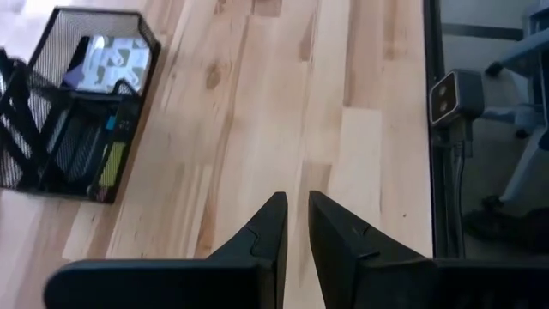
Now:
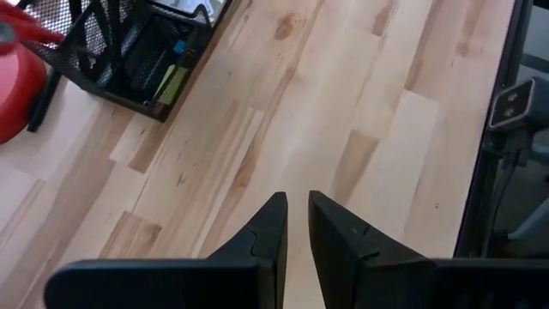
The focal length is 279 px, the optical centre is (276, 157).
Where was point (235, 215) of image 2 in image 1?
hidden
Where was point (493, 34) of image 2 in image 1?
[412, 32]
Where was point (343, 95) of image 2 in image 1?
[286, 128]
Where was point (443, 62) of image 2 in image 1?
[374, 70]
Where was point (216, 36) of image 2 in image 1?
[148, 102]
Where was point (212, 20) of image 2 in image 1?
[138, 88]
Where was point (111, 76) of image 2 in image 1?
[45, 173]
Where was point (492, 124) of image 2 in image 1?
[434, 120]
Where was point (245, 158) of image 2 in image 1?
[204, 218]
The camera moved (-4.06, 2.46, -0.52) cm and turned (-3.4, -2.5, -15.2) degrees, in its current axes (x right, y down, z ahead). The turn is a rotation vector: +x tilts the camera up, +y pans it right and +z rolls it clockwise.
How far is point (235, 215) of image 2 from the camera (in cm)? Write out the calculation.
Same point in image 1: hidden, so can't triangulate
Estimated depth ≈ 27.8 cm
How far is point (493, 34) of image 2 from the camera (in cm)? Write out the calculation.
Same point in image 1: (412, 32)
Lens distortion: small
Without the rotation = (412, 32) rotated by (3.4, 2.5, 15.2) degrees = (463, 53)
Shift in x = 463 - 493 = -30 px
Pixels from centre = 463 - 276 = 187 px
Depth = (focal length · move right - pixels from centre · move ahead) / shift = (279 · (-4.06) - 187 · (-0.52)) / (-30) = (-1132.74 - (-97.24)) / (-30) = -1035.5 / (-30) = 34.5 cm
